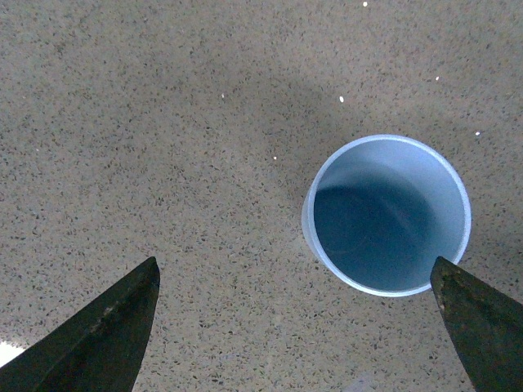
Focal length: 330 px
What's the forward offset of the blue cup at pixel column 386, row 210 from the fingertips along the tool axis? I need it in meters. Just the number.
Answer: 0.13
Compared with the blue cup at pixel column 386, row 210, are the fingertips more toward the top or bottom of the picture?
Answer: bottom
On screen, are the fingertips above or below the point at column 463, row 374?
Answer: above
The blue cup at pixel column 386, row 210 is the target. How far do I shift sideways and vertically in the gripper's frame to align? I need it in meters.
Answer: right by 0.08, then down by 0.06
